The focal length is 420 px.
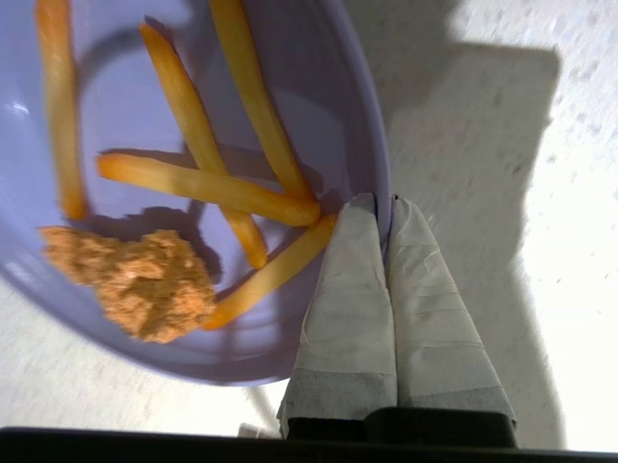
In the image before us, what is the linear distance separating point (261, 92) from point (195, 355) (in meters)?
0.127

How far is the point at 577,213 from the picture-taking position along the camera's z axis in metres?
0.145

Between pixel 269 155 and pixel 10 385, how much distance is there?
0.251 m

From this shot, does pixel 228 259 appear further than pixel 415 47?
Yes

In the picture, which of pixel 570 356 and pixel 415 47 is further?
pixel 570 356

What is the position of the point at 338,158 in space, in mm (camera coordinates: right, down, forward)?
(11, -26, 151)

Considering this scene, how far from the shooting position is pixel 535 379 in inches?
7.38

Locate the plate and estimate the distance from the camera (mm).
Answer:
(323, 77), 140 mm

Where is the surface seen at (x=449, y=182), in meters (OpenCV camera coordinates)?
(0.052, -0.018, 0.151)

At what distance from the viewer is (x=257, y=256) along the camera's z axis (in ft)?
0.583

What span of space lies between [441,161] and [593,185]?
0.053 m

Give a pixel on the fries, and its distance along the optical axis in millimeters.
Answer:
(207, 187), 167 millimeters

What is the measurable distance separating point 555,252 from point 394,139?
0.077 m

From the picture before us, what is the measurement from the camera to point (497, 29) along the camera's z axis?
0.404 feet

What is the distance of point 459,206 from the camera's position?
0.507 ft

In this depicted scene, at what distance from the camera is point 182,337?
200 mm

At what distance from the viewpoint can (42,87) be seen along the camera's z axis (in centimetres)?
17.1

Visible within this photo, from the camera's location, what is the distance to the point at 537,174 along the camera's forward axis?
14.2 centimetres
